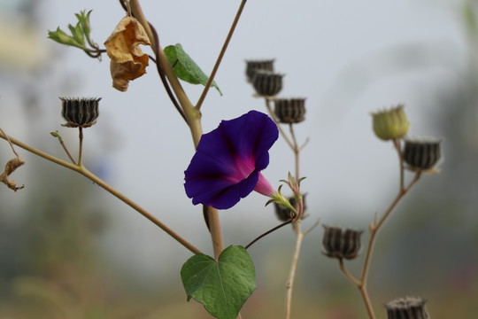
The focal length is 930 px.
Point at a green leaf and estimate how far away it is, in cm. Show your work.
Location: (186, 66)
Edges: (165, 47), (221, 94)
Size in pixels = √((221 - 165)² + (94 - 47)²) = 73 px
Real size ≈ 3.5 cm
Distance from the camera = focal length × real size / size in pixels = 930 × 3.5 / 73 = 44.6 cm
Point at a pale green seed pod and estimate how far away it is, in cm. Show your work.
Location: (390, 123)
Edges: (373, 128), (406, 118)
Size in pixels = √((406 - 373)² + (128 - 118)²) = 34 px
Real size ≈ 1.8 cm
Distance from the camera = focal length × real size / size in pixels = 930 × 1.8 / 34 = 49.2 cm
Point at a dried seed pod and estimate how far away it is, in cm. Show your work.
Location: (341, 242)
Edges: (323, 238), (359, 245)
Size in pixels = √((359 - 323)² + (245 - 238)²) = 37 px
Real size ≈ 1.9 cm
Distance from the camera = focal length × real size / size in pixels = 930 × 1.9 / 37 = 47.8 cm
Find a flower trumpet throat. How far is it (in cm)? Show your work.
Location: (232, 161)
Edges: (195, 204), (269, 118)
Size in pixels = √((269 - 195)² + (204 - 118)²) = 113 px
Real size ≈ 4.8 cm
Distance from the camera = focal length × real size / size in pixels = 930 × 4.8 / 113 = 39.5 cm
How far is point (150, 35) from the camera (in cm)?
41.9
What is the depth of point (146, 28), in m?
0.419
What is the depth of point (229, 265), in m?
0.400
